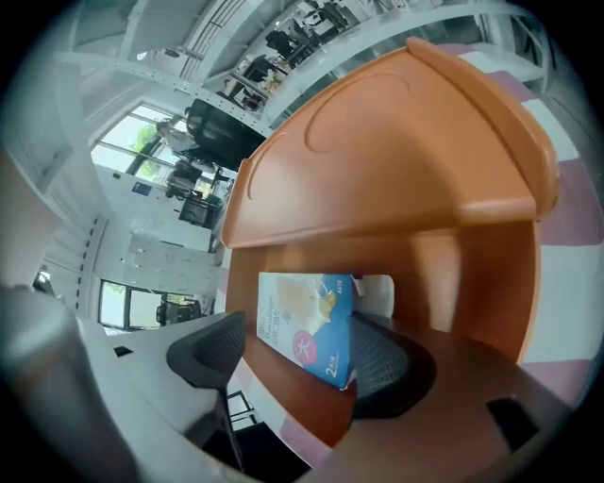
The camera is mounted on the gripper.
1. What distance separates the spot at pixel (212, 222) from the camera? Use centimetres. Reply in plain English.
The estimated depth of the spot at pixel (212, 222) from the camera is 290.5 cm.
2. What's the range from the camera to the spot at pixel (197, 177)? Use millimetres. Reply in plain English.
From where the picture was taken, the spot at pixel (197, 177) is about 2997 mm away.
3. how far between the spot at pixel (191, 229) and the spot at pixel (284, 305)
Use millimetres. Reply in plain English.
The 3D distance between the spot at pixel (191, 229) and the spot at pixel (284, 305) comes to 3269 mm.
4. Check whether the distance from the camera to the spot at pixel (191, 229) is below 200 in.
yes
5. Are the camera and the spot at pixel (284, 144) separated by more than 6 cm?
yes
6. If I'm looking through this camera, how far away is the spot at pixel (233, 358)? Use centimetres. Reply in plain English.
From where the picture was taken, the spot at pixel (233, 358) is about 7.0 cm away.
